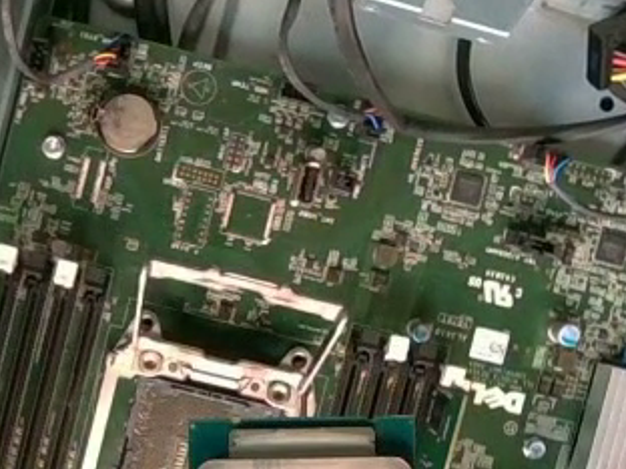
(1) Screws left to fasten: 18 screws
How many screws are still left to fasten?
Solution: There are 18 screws left to fasten.
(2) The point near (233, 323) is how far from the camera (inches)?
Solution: 11.1
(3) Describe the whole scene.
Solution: A green computer motherboard sits inside a metal case, seen from above. It has a processor socket with a raised metal frame, memory slots on both sides, a round silver battery and many small chips. Dark cables run across the top, and a green-edged part with a metal top is at the bottom of the view.
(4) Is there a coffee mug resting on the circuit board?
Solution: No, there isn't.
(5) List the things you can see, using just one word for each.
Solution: Motherboard, battery, socket, slots, cables, chips, screws, connectors
